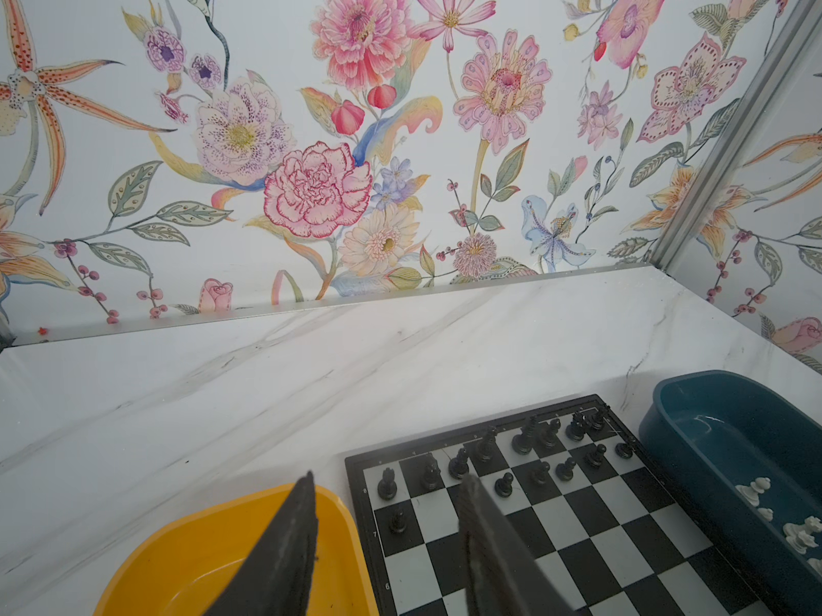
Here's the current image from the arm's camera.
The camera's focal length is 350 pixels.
The gripper should point straight at the yellow tray at (183,565). How far must it move in each in-plane direction? Reply in plain English.
Just 15.2 cm left and 19.4 cm down.
Left or right of the claw is the small black pawn at (501,486)? Reply in plain English.
My answer: right.
tcp to the yellow tray at (183,565) along the approach axis, how far
Reply in plain English.
About 8.8 cm.
